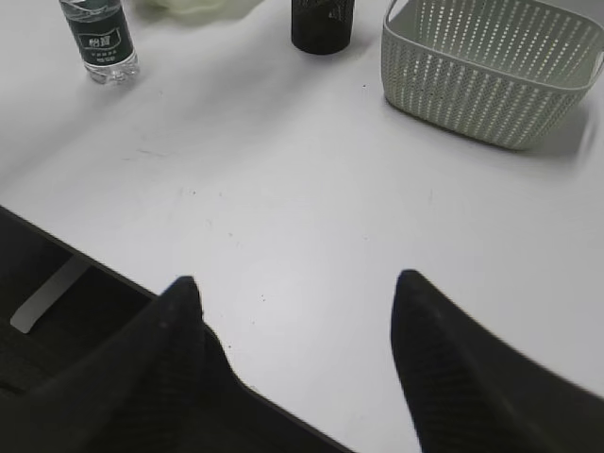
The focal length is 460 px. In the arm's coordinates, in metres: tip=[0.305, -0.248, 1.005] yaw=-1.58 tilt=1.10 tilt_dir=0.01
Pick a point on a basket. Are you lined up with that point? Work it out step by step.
Basket: at (494, 71)
Where the gripper would land if lowered vertically: below the picture
Gap right in the picture ≈ 0.173 m
Gap up in the picture ≈ 0.293 m
Picture right, in the arm's axes = (cos(yaw), sin(yaw)) = (cos(-1.58), sin(-1.58)) = (-0.009, -1.000)
Picture up, in the arm's axes = (-sin(yaw), cos(yaw)) = (1.000, -0.009)
Move = gap right * picture right + gap up * picture up = 0.173 * (-0.009, -1.000) + 0.293 * (1.000, -0.009) = (0.291, -0.176) m
New position = tip + move = (0.305, -0.248) + (0.291, -0.176) = (0.596, -0.424) m
Length of the move = sqrt(0.291^2 + (-0.176)^2) = 0.340 m
Lined up (within 0.02 m)? 0.340 >= 0.02, so no
